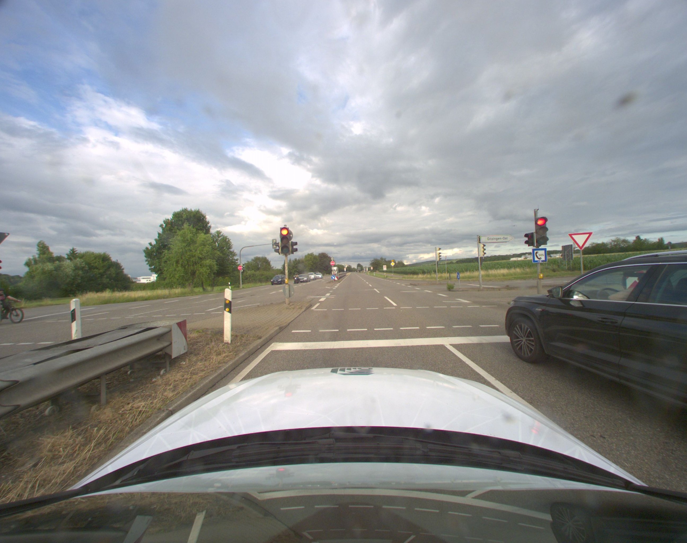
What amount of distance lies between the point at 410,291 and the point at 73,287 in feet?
311

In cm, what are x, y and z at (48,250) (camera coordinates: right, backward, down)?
(-8117, -6954, -508)

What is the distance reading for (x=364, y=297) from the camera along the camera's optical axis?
49.1 ft

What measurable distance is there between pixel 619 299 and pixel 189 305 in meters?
17.8

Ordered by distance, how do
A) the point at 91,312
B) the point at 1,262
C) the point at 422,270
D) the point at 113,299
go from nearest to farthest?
the point at 1,262 < the point at 91,312 < the point at 113,299 < the point at 422,270

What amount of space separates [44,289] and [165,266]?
65212 mm

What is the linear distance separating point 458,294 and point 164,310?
16726mm

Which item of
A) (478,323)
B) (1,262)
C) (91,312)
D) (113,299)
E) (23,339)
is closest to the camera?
(478,323)

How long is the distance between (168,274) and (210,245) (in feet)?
19.4

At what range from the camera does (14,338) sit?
8.11 metres

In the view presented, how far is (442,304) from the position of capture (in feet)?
37.1

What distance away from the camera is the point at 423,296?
49.4 ft

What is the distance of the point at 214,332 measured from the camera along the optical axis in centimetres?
600

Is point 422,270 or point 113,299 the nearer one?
point 113,299

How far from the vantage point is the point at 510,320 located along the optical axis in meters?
4.65

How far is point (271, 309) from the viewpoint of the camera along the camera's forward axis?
10218mm

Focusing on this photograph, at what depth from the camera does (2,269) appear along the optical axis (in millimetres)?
12172

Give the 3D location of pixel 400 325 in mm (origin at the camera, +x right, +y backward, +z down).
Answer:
(1416, -7029, 1503)

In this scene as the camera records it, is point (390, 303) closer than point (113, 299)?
Yes

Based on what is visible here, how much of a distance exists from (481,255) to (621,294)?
16.8 meters

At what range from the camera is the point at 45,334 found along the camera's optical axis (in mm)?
8319

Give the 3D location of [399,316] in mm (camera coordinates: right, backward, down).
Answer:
(1660, -8345, 1496)

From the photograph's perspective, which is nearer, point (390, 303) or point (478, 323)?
point (478, 323)
